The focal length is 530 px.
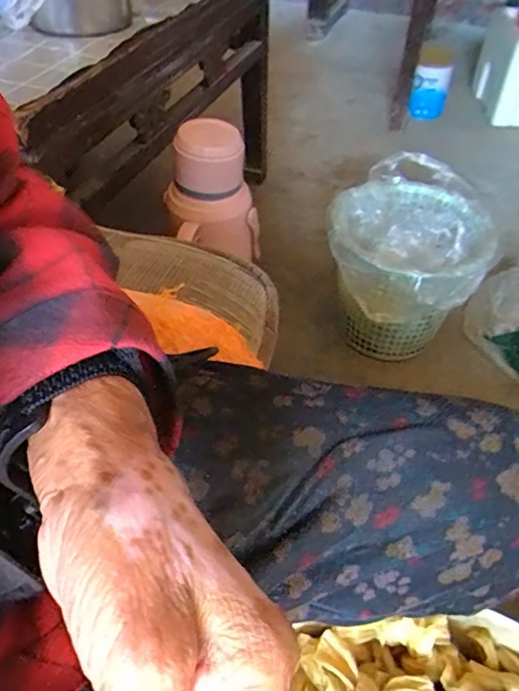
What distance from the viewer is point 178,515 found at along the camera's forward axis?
0.161 meters

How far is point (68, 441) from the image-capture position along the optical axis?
0.172 metres

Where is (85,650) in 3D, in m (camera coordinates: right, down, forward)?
(-0.045, 0.079, 0.139)

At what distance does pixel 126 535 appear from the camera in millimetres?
147

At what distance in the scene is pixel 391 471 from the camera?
0.281m

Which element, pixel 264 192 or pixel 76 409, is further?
pixel 264 192

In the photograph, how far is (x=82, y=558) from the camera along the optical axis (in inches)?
5.71

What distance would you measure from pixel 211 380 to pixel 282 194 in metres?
1.156

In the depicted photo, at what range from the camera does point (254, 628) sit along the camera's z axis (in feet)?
0.502

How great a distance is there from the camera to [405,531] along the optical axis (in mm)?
278

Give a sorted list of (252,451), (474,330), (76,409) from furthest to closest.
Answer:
(474,330), (252,451), (76,409)

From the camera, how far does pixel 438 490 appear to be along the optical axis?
0.276m

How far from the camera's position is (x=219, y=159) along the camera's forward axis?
70.2 cm

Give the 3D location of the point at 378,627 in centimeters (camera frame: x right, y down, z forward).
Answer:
(7.8, 18.5, 35.0)

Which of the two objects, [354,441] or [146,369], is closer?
[146,369]

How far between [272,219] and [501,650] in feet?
3.598

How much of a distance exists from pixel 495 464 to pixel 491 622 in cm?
13.6

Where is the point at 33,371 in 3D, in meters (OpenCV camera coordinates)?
(-0.081, 0.009, 0.192)

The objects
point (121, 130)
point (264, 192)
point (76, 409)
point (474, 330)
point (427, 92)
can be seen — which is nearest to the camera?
point (76, 409)

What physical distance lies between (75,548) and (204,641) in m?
0.045

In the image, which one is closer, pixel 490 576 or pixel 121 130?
pixel 490 576

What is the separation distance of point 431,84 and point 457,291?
105.9 cm

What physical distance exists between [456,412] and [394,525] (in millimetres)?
72
